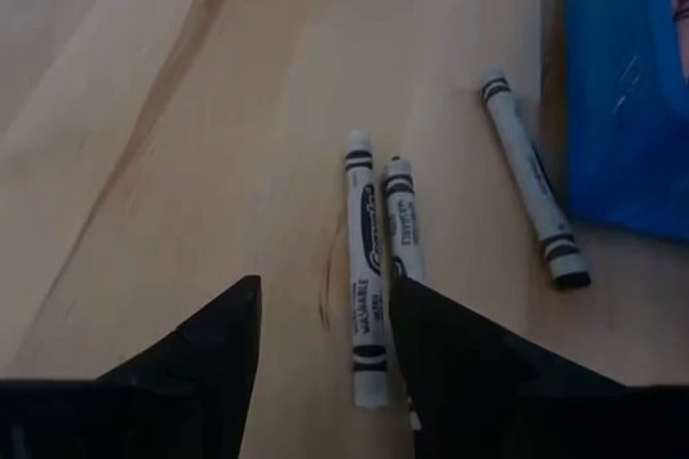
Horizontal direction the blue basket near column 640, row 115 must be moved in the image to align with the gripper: left.
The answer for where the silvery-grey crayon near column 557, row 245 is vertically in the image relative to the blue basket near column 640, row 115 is down.
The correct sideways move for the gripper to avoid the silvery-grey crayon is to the left.
